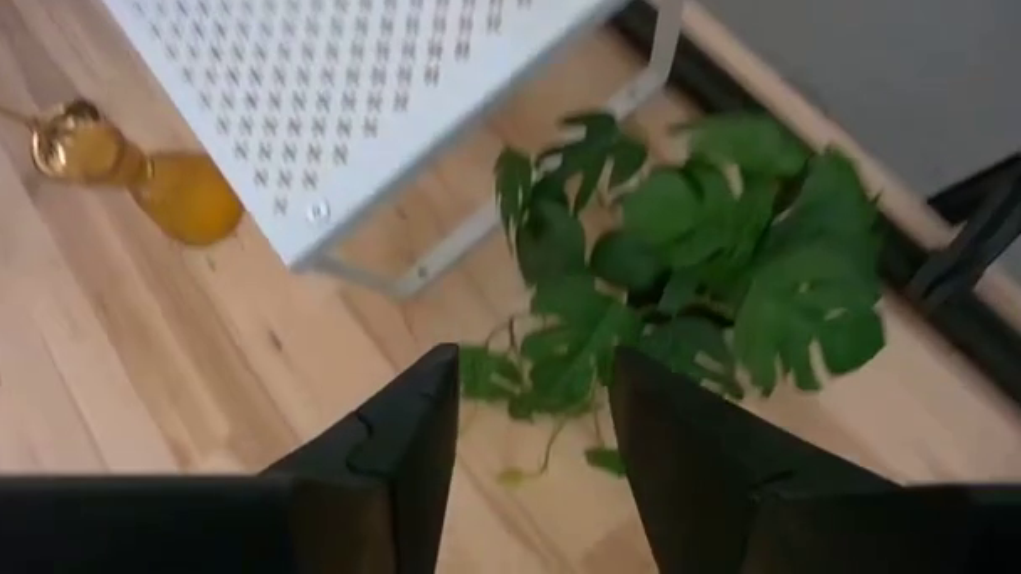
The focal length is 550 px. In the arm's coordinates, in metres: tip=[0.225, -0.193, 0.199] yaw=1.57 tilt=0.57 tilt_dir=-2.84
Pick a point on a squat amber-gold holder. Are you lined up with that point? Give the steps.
Squat amber-gold holder: pixel (175, 185)
Spot straight below the gripper: (566, 374)
Gap right in the picture ~ -0.241 m
Gap up in the picture ~ 0.115 m
Picture right, in the arm's axes = (cos(yaw), sin(yaw)) = (cos(1.57), sin(1.57)) = (0.001, 1.000)
Picture up, in the arm's axes = (-sin(yaw), cos(yaw)) = (-1.000, 0.001)
Move = gap right * picture right + gap up * picture up = -0.241 * (0.001, 1.000) + 0.115 * (-1.000, 0.001) = (-0.115, -0.241) m
Goal = tip + move = (0.225, -0.193) + (-0.115, -0.241) = (0.110, -0.434) m
Length of the move = sqrt((-0.115)**2 + (-0.241)**2) = 0.267 m
Lined up (within 0.02 m)? 0.267 >= 0.02, so no
